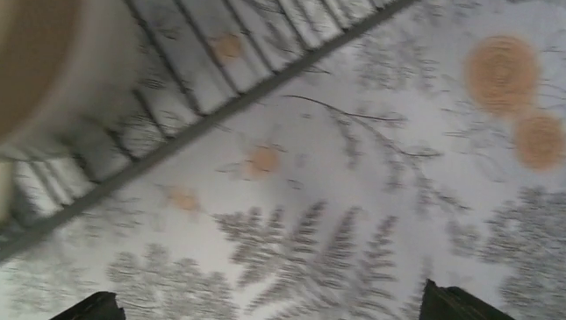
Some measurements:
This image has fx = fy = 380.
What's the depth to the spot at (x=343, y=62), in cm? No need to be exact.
About 19cm from the camera.
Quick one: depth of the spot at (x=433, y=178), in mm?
Roughly 195mm from the viewpoint.
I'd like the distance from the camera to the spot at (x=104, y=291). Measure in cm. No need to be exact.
Maybe 18cm.
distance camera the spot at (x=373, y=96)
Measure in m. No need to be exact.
It's roughly 0.19m from the lens.
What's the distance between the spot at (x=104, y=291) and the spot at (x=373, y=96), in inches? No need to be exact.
Around 6in, point to point.
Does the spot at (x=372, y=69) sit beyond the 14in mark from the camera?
No.
